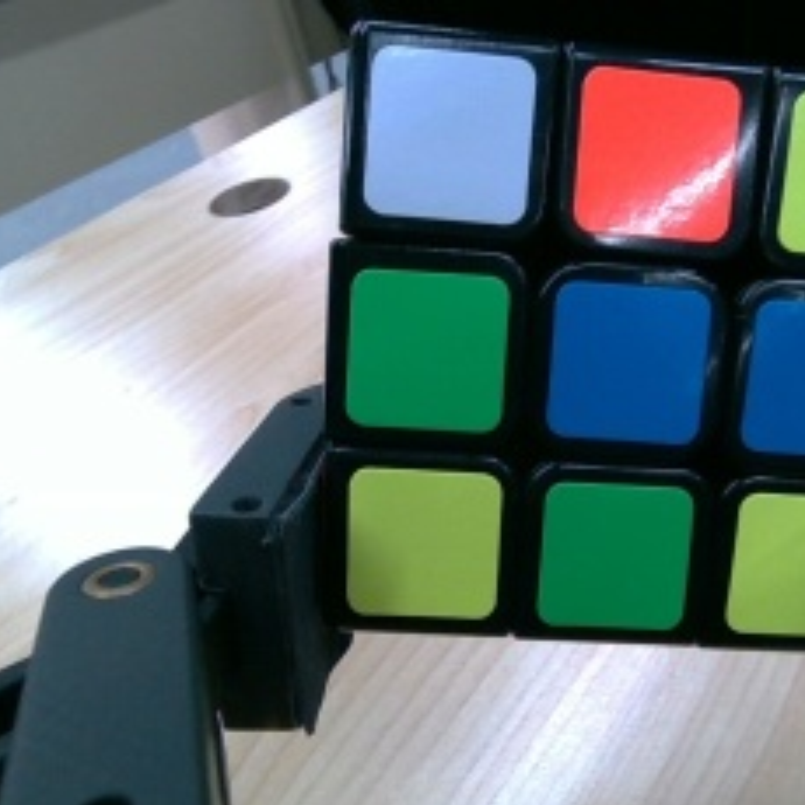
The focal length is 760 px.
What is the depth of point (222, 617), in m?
0.07
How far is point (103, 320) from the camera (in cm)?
36.5
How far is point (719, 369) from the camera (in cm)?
8.1
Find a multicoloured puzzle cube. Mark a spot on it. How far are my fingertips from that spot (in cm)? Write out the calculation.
Where the fingertips would meet: pixel (575, 463), depth ≈ 11.2 cm
Multicoloured puzzle cube: pixel (635, 253), depth ≈ 8.0 cm
Forward = object depth - fingertip depth = 8.0 - 11.2 = -3.2 cm
Right of the fingertips ≈ 0.3 cm
Down from the fingertips ≈ -2.4 cm
Total distance = √(forward² + right² + down²) = √((-3.2)² + 0.3² + (-2.4)²) = 4.0 cm
